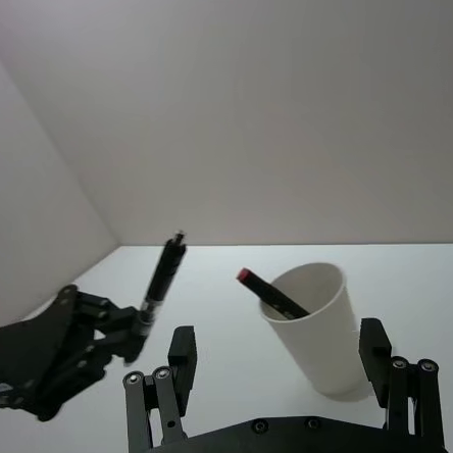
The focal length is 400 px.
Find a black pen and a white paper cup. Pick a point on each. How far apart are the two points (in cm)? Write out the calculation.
Black pen: pixel (264, 290), depth: about 39.1 cm
White paper cup: pixel (321, 341), depth: about 36.2 cm
Gap in the image plane: about 6.6 cm
Depth gap = 39.1 - 36.2 = 2.9 cm
Total distance = sqrt(gap in the image plane^2 + depth gap^2) = sqrt(6.6^2 + 2.9^2) = 7.2 cm
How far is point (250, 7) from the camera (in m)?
0.506
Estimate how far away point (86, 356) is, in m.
0.278
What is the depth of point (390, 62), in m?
0.450
